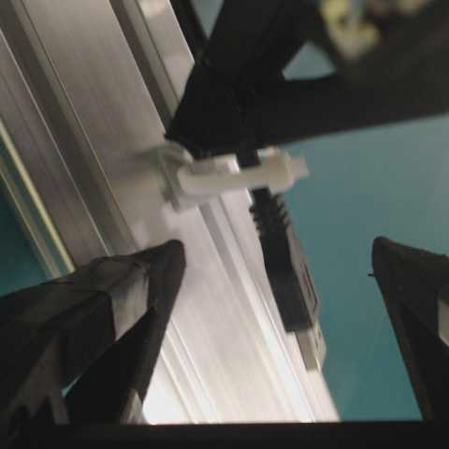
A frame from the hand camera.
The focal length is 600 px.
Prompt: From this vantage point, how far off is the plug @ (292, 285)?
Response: It's about 14.5cm away.

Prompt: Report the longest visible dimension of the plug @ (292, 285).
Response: I'd guess 3.7cm.

